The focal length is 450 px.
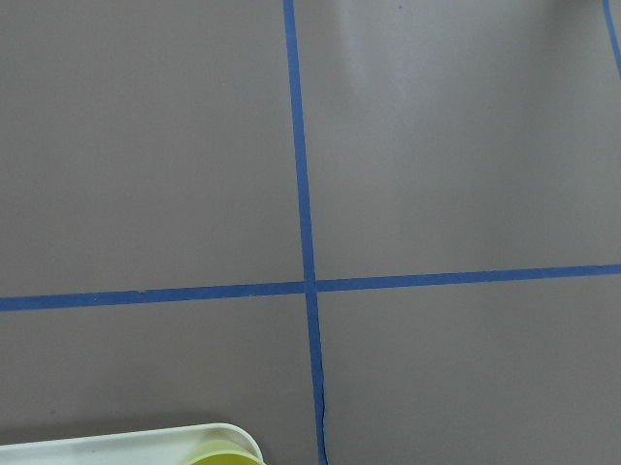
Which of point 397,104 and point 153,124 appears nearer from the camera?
point 153,124

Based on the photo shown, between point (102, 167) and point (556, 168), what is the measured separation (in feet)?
1.43

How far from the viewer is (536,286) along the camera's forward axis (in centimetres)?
43.2

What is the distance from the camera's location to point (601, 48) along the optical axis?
523mm

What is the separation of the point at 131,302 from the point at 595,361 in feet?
1.39

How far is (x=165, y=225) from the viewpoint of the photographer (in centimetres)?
36.3

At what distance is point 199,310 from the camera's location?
355 millimetres

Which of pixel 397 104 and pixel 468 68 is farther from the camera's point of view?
pixel 468 68

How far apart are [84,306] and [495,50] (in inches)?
18.45

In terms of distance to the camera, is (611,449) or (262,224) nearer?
(262,224)

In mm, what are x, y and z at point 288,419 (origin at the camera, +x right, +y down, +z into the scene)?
(-17, 145, 353)

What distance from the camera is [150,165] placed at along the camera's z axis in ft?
1.22

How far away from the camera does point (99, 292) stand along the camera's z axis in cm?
34.1

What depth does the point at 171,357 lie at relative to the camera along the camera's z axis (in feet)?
1.12

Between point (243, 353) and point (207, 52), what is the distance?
0.26m

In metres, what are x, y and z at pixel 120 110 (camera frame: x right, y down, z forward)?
(-0.158, -0.103, 0.374)

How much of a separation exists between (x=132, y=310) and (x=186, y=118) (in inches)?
6.53

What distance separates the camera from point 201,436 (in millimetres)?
332

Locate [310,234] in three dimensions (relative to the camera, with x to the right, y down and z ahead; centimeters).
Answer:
(-0.1, 0.0, 39.0)

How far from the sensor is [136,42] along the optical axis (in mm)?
391

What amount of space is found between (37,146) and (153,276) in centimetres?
13.7
